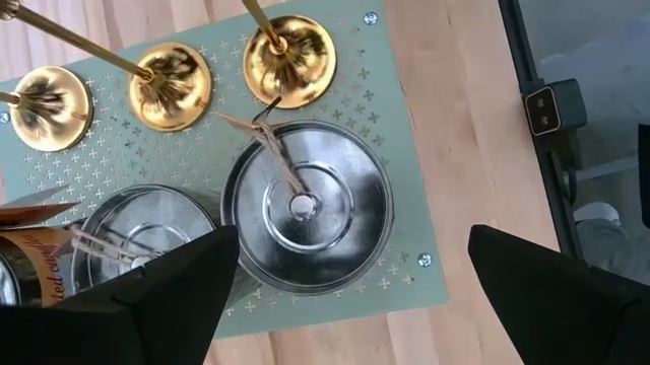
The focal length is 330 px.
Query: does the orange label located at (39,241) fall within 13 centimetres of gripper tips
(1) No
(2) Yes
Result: (1)
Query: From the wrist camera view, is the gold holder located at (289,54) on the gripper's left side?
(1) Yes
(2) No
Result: (1)
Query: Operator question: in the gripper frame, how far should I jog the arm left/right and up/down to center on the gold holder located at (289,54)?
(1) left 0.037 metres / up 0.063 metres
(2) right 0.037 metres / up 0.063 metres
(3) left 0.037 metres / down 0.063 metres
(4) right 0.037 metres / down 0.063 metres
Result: (1)
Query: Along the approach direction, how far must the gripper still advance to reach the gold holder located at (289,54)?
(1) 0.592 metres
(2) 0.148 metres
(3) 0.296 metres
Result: (2)
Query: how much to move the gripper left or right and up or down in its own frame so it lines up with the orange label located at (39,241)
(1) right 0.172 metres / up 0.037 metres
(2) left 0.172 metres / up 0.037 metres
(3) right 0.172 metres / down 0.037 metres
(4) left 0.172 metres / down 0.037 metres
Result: (4)
